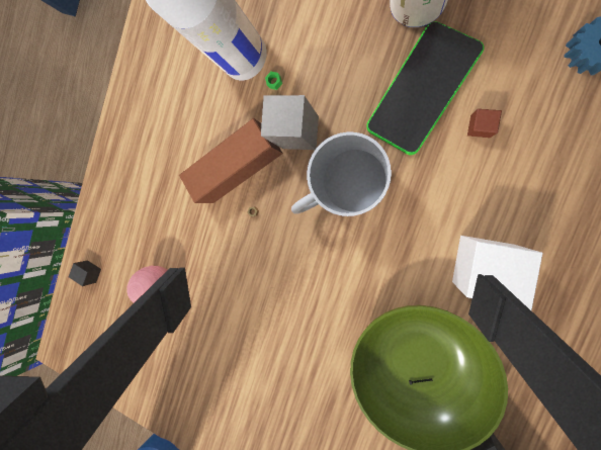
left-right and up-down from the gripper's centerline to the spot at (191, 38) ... Left: 0.145 m, up: 0.144 m.
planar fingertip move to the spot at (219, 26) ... Left: 0.113 m, up: 0.154 m.
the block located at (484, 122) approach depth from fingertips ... 0.221 m.
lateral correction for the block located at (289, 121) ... Left.
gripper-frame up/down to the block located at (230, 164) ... Up: 0.008 m.
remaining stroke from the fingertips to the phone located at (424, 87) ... 0.263 m.
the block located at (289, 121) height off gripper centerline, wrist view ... Up: 0.059 m.
